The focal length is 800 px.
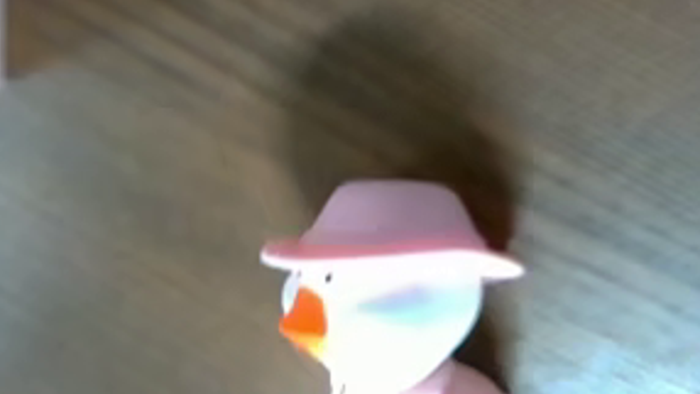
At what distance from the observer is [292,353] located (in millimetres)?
266

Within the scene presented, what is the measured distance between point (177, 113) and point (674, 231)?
0.15 m

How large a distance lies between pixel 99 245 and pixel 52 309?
1.44 inches

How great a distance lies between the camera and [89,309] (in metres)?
0.28

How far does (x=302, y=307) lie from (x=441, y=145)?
0.06m

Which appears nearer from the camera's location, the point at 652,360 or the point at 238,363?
the point at 652,360

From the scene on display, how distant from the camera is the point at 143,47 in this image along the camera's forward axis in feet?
0.79

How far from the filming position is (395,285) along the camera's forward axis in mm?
189

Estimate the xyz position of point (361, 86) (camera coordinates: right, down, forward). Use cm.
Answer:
(0.3, -3.1, 22.7)

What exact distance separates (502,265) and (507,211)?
1.33 inches

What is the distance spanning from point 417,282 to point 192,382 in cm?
12.7

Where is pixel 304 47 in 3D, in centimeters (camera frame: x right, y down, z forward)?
(-1.3, -4.2, 22.7)

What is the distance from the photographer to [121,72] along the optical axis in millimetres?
246

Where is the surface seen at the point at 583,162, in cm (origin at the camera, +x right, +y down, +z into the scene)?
(6.4, -0.9, 21.7)

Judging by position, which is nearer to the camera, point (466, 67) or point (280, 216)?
point (466, 67)

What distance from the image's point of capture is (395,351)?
0.633ft

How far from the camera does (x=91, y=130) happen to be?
0.26 metres

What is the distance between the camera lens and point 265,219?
0.822 feet

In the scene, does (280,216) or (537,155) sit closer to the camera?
(537,155)

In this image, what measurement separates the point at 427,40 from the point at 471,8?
0.01 m

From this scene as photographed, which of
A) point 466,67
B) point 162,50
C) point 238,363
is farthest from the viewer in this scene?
point 238,363

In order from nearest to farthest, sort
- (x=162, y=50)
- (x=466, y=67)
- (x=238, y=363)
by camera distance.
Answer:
(x=466, y=67) → (x=162, y=50) → (x=238, y=363)

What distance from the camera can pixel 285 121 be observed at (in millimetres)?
237
